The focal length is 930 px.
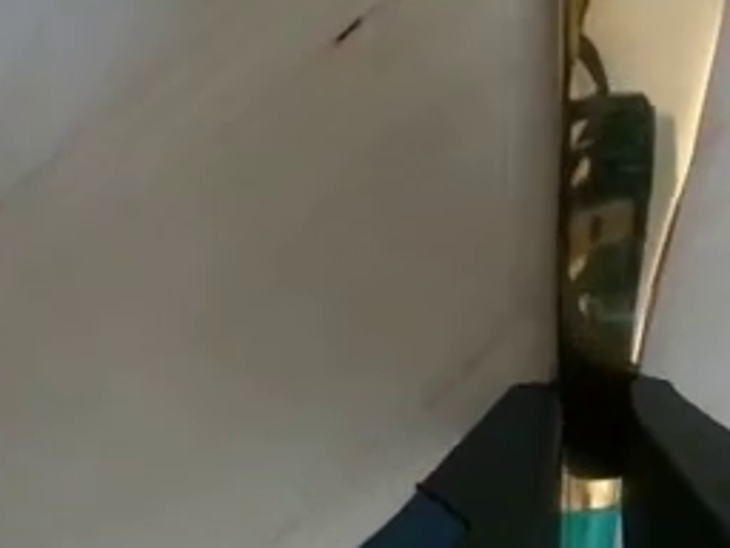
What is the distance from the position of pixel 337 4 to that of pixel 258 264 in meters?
0.026

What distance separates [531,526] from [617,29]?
4.7cm

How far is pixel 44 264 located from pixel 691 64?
65mm

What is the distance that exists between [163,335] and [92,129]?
21mm

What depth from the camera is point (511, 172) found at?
90 millimetres

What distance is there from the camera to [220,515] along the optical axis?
0.100 m

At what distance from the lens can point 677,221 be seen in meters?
0.092

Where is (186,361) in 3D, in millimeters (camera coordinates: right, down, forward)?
(-17, 9, 94)

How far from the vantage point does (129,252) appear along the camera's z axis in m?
0.090

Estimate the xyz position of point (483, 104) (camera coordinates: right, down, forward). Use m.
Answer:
(0.011, -0.016, 0.087)

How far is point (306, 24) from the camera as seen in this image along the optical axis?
0.277 ft

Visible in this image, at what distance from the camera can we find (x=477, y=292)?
0.093 m

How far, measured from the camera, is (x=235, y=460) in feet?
0.322

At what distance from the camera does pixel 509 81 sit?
8.7 centimetres

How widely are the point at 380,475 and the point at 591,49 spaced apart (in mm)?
49

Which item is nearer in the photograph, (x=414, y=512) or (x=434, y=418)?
(x=414, y=512)

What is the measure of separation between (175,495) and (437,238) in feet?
0.126

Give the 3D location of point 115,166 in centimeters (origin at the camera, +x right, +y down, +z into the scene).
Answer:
(-2.3, -1.0, 8.8)

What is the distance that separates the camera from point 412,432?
98 millimetres
